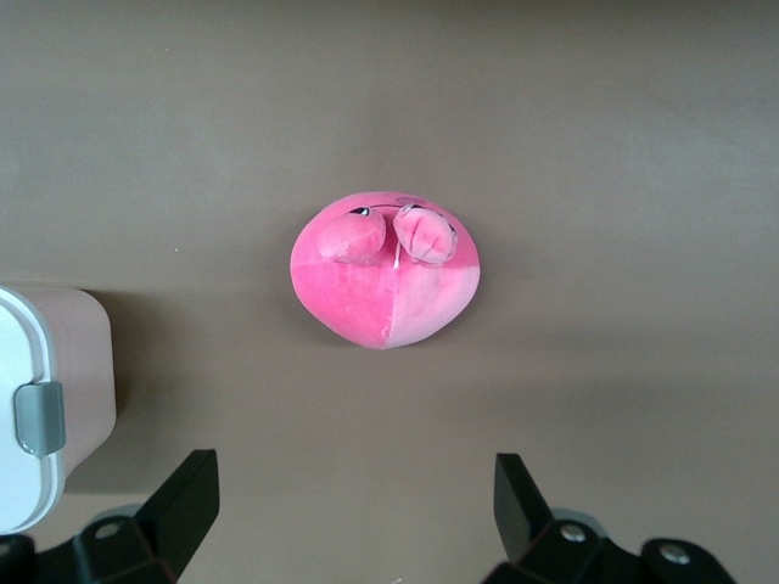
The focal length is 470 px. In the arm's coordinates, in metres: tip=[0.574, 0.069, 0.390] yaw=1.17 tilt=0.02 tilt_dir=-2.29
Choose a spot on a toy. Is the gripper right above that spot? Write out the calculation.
Toy: at (385, 262)
Spot straight below the gripper: (384, 328)
Error right in the picture ≈ 0.002 m
Error up in the picture ≈ 0.061 m
Picture right, in the arm's axes = (cos(yaw), sin(yaw)) = (cos(1.17), sin(1.17)) = (0.390, 0.921)
Picture up, in the arm's axes = (-sin(yaw), cos(yaw)) = (-0.921, 0.390)
Move = error right × picture right + error up × picture up = 0.002 × (0.390, 0.921) + 0.061 × (-0.921, 0.390) = (-0.055, 0.026) m
Goal = tip + move = (0.574, 0.069) + (-0.055, 0.026) = (0.519, 0.095) m
Distance to move = √((-0.055)² + 0.026²) = 0.061 m
Lined up (within 0.02 m)? 0.061 ≥ 0.02, so no
